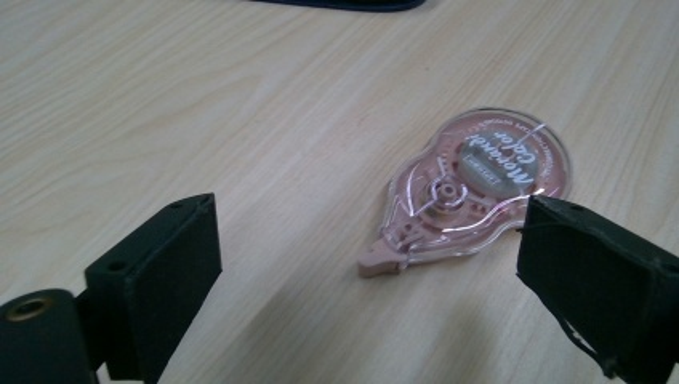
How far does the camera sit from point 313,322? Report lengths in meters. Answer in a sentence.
Point 313,322 appears at a camera distance of 0.114 m.

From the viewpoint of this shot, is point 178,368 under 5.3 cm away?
No.

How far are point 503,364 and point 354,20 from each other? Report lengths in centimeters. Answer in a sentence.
The segment joining point 503,364 and point 354,20 has a length of 18.3 cm.

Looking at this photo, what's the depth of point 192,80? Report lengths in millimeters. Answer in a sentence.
The depth of point 192,80 is 175 mm.

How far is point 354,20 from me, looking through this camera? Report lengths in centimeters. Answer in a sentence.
The range from the camera to point 354,20 is 19.9 cm.

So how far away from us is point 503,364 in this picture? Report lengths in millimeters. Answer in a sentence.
From the lens, point 503,364 is about 107 mm away.

